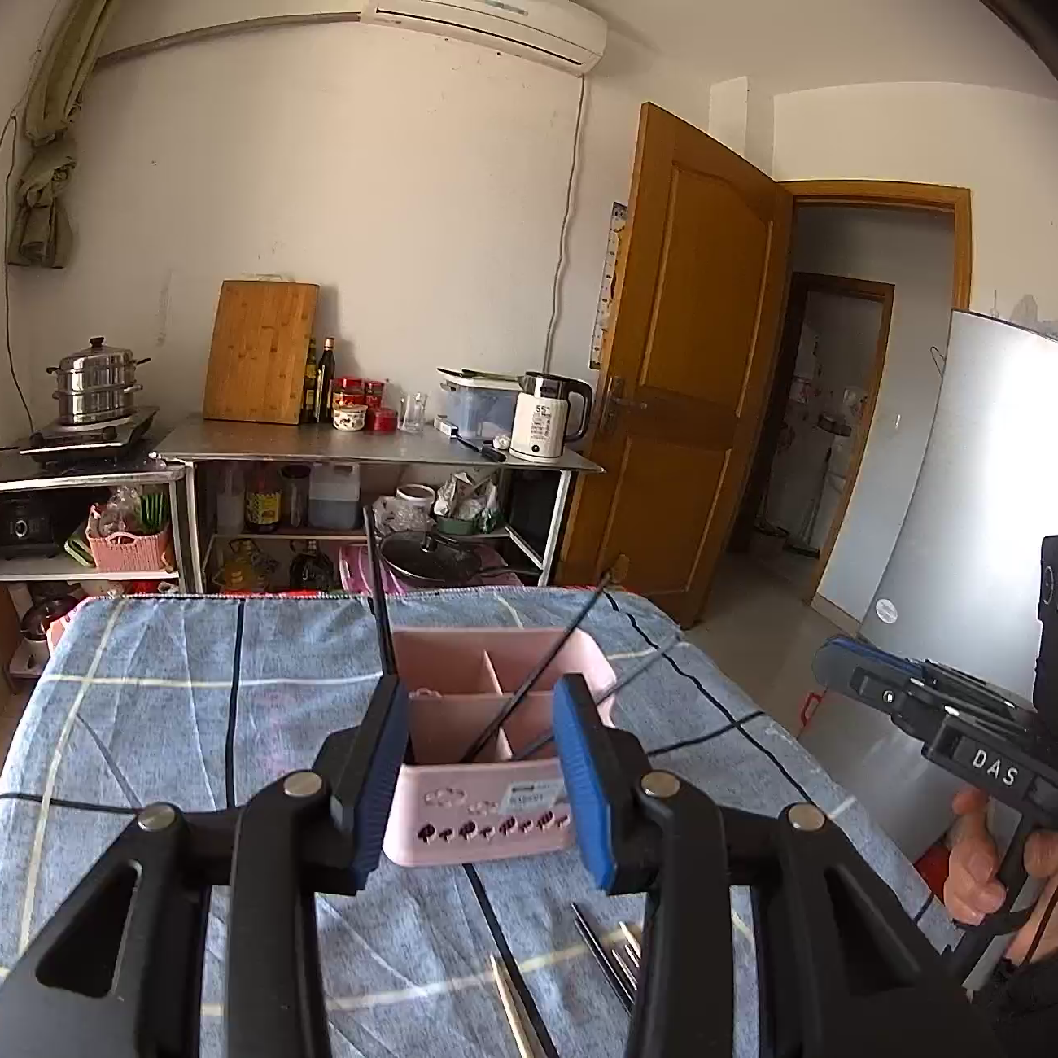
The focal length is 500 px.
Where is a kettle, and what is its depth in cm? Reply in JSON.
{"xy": [541, 435], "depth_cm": 130.5}
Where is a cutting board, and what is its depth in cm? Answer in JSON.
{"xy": [265, 321], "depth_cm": 127.0}
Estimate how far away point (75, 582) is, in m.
1.008
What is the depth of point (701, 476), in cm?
171.0
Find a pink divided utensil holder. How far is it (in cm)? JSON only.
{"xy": [496, 806], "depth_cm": 29.0}
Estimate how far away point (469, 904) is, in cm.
27.6
